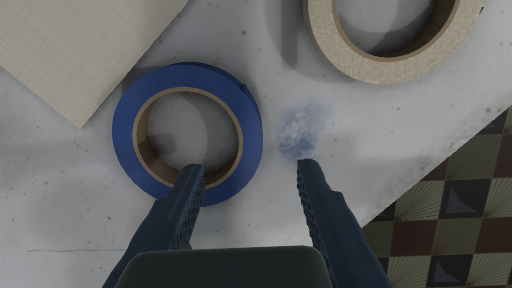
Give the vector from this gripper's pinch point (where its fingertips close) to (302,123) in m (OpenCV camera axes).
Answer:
(0.041, -0.034, 0.078)

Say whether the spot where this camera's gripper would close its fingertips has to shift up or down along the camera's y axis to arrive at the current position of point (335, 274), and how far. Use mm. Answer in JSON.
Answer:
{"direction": "down", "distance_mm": 20}

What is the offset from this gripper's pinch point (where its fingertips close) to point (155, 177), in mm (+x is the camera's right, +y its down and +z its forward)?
(-75, 9, 67)

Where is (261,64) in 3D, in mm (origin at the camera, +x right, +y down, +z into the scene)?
(4, -61, 230)

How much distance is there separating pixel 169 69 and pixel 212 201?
106mm

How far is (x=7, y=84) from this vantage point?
0.24m

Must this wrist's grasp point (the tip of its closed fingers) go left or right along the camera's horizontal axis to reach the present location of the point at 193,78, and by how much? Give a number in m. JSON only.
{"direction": "left", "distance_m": 0.040}

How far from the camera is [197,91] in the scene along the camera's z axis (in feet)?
0.70

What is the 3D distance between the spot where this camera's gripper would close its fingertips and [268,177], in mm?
97

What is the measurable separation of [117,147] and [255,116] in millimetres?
106

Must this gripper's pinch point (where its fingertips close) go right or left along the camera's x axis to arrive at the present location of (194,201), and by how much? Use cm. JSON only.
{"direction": "left", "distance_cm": 2.5}

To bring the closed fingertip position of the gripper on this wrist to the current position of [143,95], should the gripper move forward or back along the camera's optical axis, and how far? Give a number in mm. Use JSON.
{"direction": "forward", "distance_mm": 46}

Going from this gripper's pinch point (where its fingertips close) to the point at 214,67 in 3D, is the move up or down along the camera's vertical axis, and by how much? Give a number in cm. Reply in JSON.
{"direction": "up", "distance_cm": 7.4}

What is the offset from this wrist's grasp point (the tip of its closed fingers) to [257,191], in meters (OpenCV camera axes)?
(0.004, 0.025, 0.100)

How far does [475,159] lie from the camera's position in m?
1.08

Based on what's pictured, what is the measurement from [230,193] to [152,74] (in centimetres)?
10.6

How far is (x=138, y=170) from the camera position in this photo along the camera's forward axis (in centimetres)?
23.3

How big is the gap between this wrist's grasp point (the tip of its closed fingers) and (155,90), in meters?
0.10

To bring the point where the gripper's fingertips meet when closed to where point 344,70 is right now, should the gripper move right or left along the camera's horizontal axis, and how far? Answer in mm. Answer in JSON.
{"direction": "right", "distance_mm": 64}

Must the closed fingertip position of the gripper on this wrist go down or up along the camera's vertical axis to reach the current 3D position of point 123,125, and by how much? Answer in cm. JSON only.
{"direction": "up", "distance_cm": 3.1}
